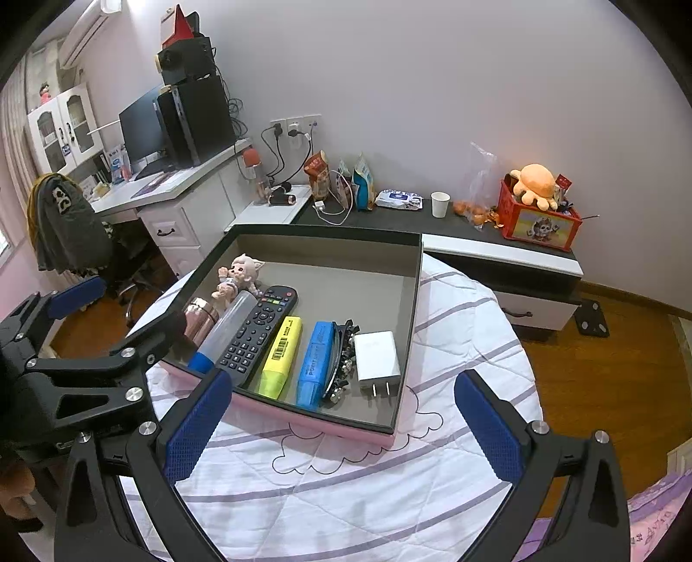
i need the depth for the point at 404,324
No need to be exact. 293 mm
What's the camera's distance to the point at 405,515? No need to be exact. 160 mm
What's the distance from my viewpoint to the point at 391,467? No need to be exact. 193 mm
